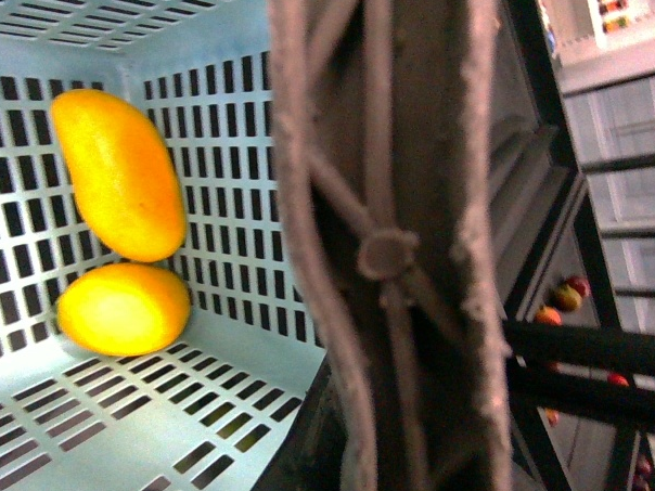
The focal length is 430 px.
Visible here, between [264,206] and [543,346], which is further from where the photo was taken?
[264,206]

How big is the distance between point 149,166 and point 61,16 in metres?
0.091

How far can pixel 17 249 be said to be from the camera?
26.7 cm

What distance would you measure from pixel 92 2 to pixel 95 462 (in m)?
0.245

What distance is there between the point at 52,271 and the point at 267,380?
0.525ft

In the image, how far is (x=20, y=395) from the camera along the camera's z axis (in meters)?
0.261

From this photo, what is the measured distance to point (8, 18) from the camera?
220 millimetres

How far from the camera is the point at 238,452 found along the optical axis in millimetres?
230

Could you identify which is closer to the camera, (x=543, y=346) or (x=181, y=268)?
(x=543, y=346)

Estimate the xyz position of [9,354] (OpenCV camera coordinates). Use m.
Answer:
(-0.200, 0.069, 0.267)

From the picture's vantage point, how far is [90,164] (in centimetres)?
25.8

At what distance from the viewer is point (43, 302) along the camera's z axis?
0.922 ft

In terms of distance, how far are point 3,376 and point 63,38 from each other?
0.703ft

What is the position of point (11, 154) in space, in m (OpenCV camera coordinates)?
(-0.190, -0.055, 0.256)

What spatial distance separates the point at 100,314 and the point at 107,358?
0.040 metres

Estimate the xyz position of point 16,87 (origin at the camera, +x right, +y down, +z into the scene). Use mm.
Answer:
(-191, -97, 262)

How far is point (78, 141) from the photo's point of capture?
0.255m

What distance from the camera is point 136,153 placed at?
271mm

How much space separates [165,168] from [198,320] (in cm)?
10.7

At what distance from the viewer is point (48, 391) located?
0.264 meters
